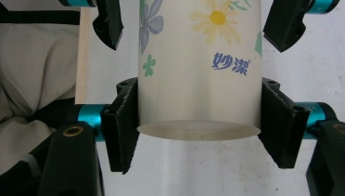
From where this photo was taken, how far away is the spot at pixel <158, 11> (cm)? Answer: 7.4
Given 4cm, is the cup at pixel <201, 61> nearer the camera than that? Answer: no
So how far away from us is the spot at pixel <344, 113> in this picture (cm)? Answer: 22.0
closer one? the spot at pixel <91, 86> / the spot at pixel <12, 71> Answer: spot at pixel <91, 86>
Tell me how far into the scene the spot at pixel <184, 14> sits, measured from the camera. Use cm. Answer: 6.8
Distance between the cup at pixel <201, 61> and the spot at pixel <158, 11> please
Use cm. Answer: 2.5
